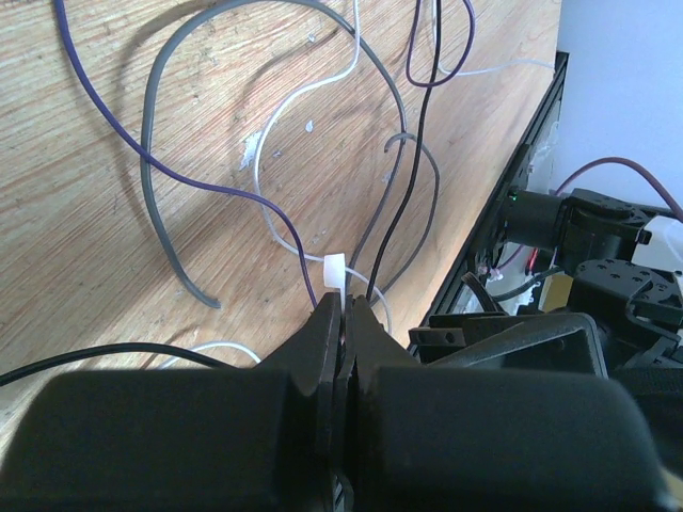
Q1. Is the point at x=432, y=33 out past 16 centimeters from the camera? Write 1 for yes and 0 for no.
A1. 1

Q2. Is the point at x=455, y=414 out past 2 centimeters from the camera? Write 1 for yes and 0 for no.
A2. 1

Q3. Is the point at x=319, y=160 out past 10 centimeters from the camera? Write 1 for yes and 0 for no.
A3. 1

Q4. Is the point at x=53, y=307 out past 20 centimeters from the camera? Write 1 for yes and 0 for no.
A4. 0

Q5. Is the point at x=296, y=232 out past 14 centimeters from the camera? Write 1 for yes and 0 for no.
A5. 1

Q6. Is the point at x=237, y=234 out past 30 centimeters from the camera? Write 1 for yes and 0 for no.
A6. 0

